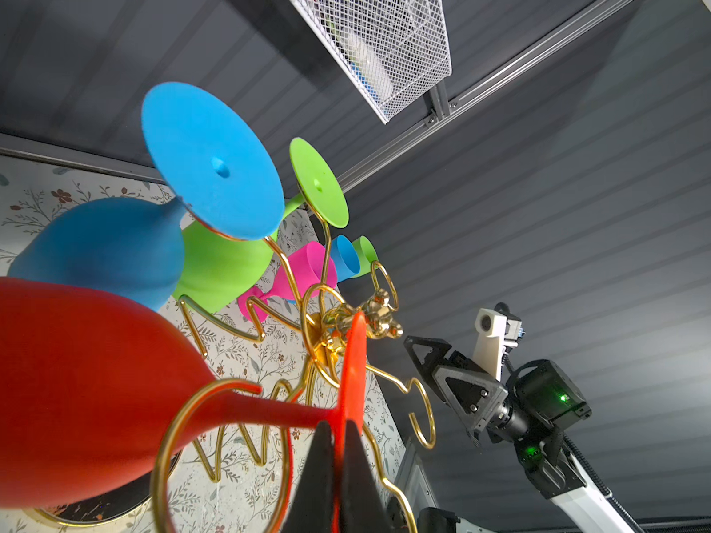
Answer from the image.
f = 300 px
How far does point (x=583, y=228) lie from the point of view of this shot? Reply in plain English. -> Point (x=583, y=228) sits 71.7 centimetres from the camera.
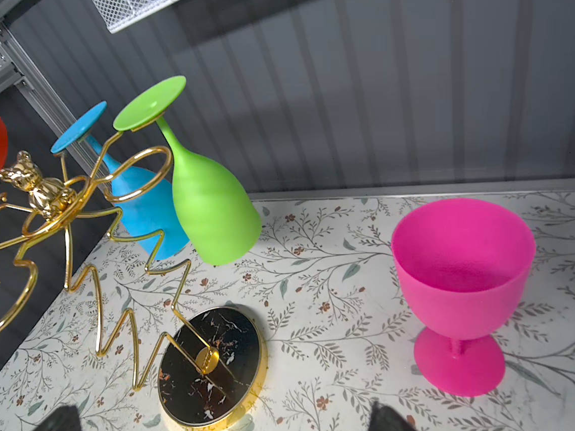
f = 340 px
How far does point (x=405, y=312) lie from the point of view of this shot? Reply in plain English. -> Point (x=405, y=312) sits 42.1 centimetres from the camera.
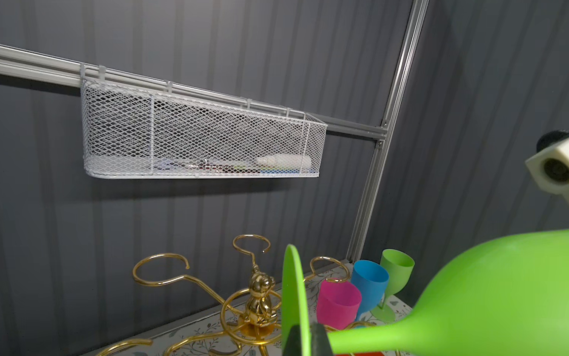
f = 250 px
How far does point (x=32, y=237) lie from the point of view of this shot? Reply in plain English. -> Point (x=32, y=237) sits 41.5 centimetres from the camera.
